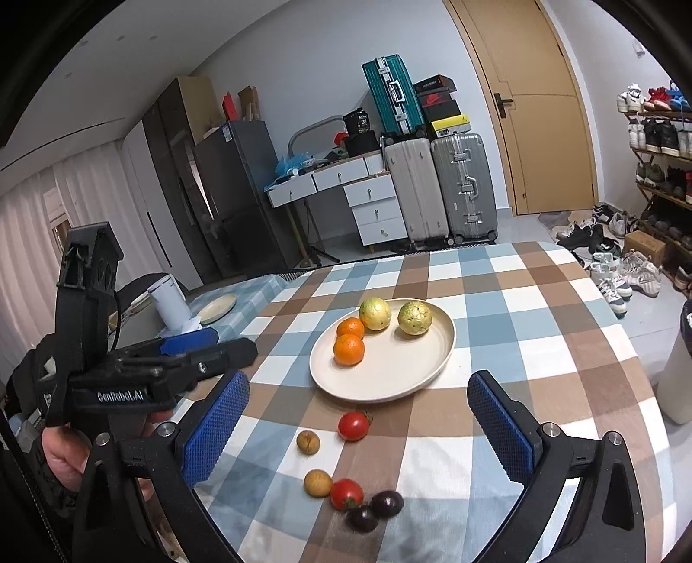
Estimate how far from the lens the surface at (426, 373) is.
About 11.8in from the camera.
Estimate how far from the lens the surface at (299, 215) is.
About 94.2in from the camera.
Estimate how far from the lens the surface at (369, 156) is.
About 64.9in from the camera.
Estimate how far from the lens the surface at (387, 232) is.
About 74.7in from the camera.
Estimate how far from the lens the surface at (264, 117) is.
About 79.8in from the camera.
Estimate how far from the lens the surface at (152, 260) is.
About 110.0in from the camera.
